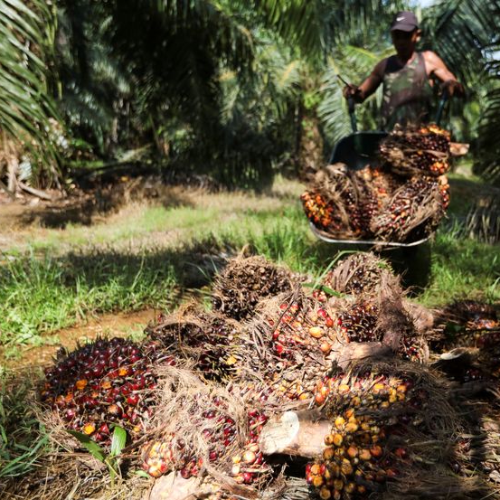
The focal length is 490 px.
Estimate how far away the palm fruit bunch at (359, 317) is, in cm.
226.6
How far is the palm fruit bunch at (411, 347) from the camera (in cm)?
228.2
